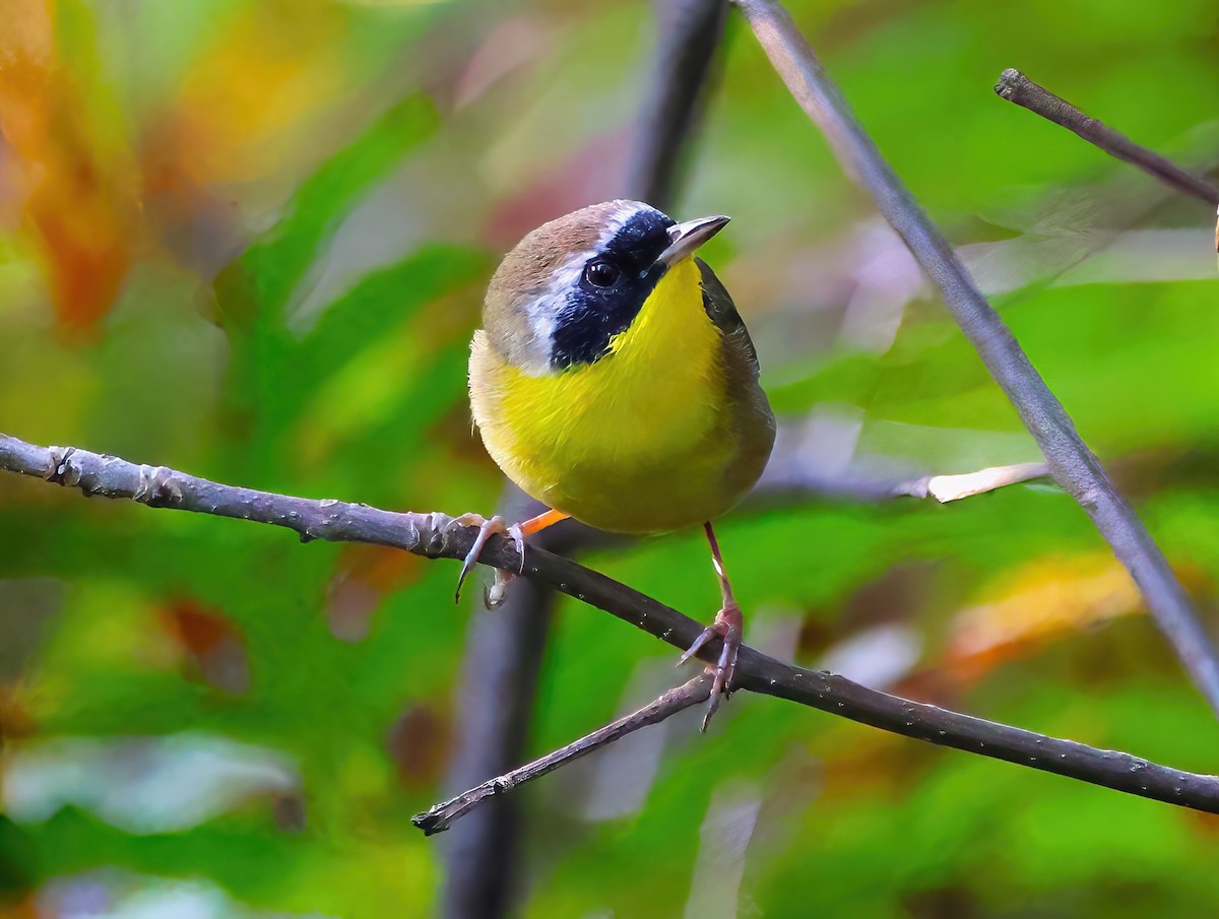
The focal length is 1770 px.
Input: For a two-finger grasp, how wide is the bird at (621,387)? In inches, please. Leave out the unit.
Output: 1.4
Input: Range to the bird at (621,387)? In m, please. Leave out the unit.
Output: 0.222
